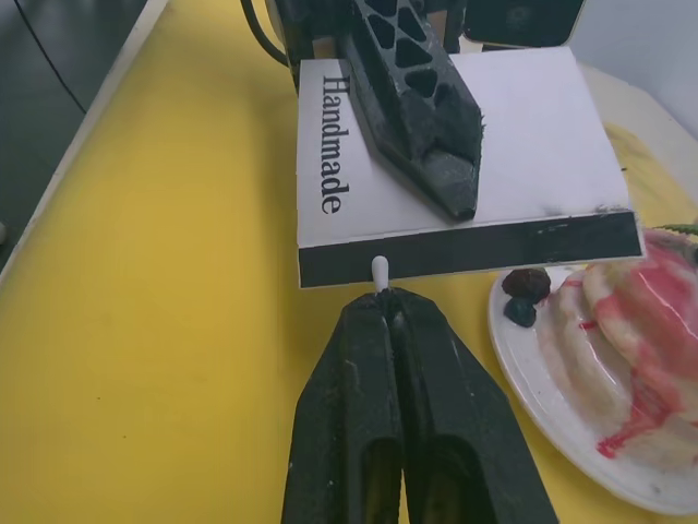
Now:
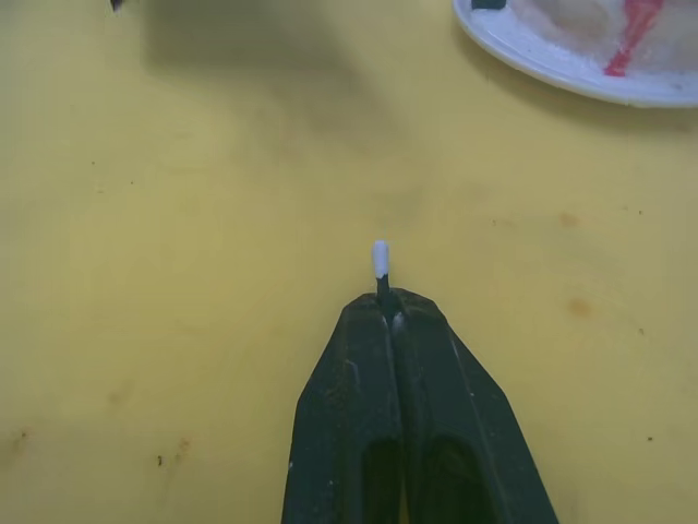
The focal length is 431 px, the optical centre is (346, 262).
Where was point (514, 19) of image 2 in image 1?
[536, 346]
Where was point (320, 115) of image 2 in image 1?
hidden
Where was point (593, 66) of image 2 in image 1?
[589, 435]
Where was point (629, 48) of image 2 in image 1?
[625, 437]
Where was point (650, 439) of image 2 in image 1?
out of view
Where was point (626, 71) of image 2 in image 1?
[616, 453]
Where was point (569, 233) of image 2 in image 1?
out of view
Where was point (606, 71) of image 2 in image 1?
[599, 446]
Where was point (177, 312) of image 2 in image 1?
out of view
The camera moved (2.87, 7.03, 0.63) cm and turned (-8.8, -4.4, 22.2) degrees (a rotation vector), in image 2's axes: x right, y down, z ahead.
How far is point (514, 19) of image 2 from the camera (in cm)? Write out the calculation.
Same point in image 1: (536, 346)
Lens distortion: small
Without the rotation = (536, 346) rotated by (8.8, 4.4, -22.2) degrees = (581, 196)
Parallax in y = 196 - 19 = 177 px
Pixels from centre = 196 - 262 = -66 px
Depth = (focal length * move down - pixels from centre * move ahead) / parallax = (431 * 7.03 - (-66) * 0.63) / 177 = (3029.93 - (-41.58)) / 177 = 3071.51 / 177 = 17.4 cm
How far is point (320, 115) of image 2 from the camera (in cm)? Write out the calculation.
Same point in image 1: hidden, so can't triangulate
Depth by eye ≈ 15.0 cm
